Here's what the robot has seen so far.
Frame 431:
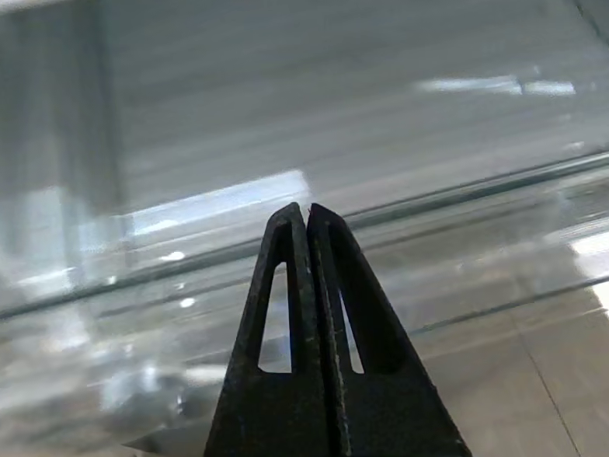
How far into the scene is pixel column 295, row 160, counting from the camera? around 33.2 cm
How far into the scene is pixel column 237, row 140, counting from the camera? around 33.9 cm
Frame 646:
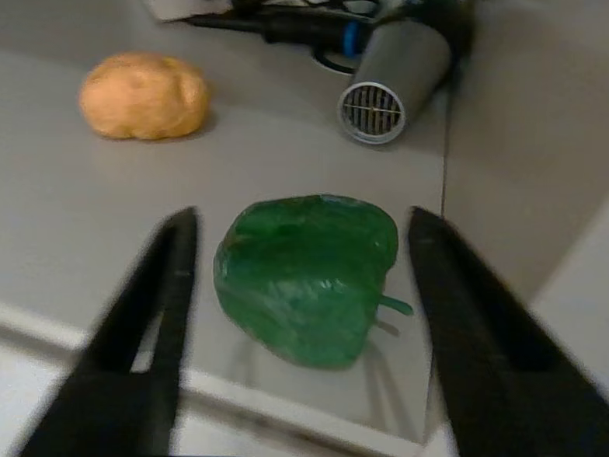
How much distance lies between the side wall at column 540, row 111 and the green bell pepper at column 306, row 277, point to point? around 9.8 cm
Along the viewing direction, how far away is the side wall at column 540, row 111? around 17.8 cm
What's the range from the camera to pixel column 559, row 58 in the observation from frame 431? around 35.0 cm
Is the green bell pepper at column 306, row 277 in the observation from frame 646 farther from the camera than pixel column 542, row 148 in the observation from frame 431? no
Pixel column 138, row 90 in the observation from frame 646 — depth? around 29.8 cm
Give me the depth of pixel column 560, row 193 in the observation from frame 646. around 14.2 cm
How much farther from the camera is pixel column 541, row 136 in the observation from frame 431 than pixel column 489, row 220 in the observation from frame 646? 12.7 cm
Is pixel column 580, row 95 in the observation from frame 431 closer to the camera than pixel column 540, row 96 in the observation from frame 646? no
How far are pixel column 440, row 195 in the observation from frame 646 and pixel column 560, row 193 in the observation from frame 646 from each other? around 17.8 cm
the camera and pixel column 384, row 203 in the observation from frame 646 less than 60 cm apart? yes
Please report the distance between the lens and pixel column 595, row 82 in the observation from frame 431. around 34.4 cm
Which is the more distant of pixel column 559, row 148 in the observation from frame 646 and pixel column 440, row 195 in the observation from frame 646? pixel column 440, row 195 in the observation from frame 646
